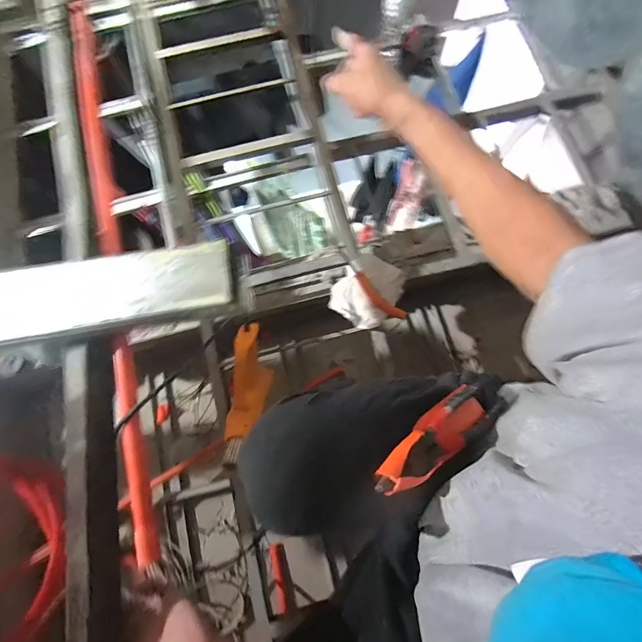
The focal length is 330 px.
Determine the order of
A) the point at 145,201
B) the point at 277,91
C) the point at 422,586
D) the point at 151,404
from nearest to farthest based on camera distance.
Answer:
the point at 422,586 < the point at 151,404 < the point at 145,201 < the point at 277,91

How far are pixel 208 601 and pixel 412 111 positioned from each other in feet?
4.061

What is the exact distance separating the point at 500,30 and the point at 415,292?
1.350m

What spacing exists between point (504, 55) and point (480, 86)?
7.25 inches

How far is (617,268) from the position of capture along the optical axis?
242mm

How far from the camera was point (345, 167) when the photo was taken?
1.711m

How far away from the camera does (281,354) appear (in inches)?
39.91

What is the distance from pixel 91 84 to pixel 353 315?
604 mm

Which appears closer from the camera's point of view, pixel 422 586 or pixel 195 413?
pixel 422 586

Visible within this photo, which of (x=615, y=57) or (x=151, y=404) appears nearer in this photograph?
(x=615, y=57)

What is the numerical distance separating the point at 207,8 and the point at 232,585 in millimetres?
2310

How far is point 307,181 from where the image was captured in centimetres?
124.9

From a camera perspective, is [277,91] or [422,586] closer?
[422,586]

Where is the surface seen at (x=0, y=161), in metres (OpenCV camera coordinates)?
(-1.217, -0.605, 1.242)

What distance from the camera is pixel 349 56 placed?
0.432m

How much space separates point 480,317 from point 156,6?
1.857 meters

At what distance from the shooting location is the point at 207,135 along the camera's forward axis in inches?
55.16

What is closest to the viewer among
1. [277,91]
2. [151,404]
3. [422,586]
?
[422,586]

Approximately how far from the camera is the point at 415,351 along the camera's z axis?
3.376ft

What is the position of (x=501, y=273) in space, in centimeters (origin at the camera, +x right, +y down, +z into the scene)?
(21.1, -5.6, 38.0)

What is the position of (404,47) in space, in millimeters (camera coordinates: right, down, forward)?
(344, -1134, 1354)

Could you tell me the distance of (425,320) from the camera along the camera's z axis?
1057 millimetres

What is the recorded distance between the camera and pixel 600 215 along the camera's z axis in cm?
83.4
